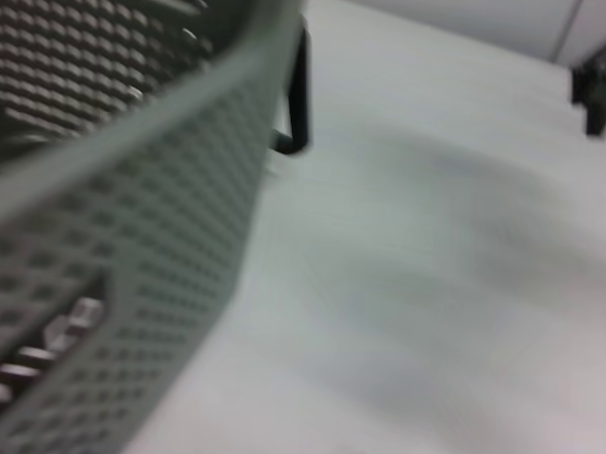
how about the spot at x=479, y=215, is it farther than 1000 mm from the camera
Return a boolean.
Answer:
False
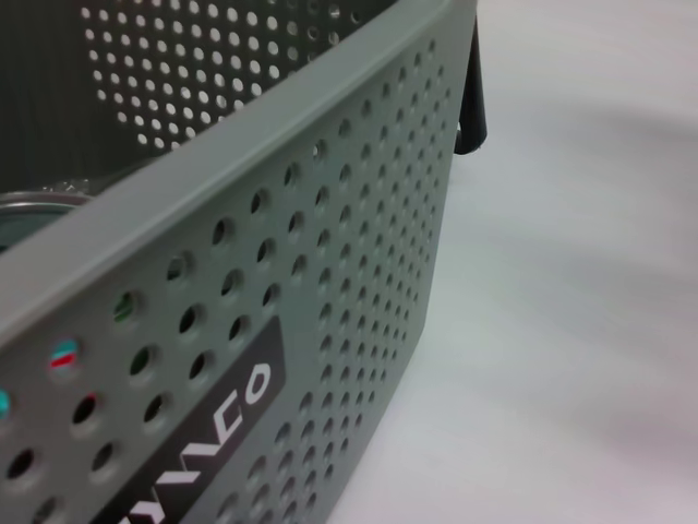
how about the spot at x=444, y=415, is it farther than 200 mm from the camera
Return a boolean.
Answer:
True
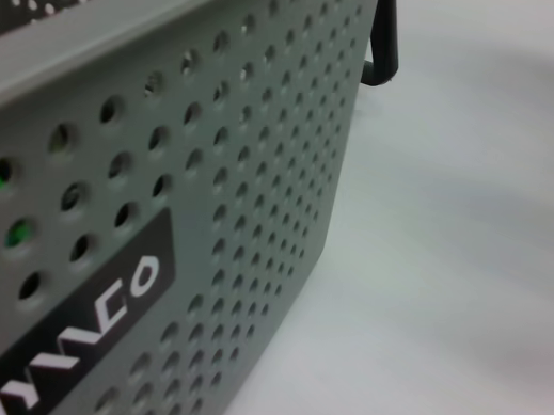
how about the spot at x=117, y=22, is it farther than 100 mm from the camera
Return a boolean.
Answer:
False
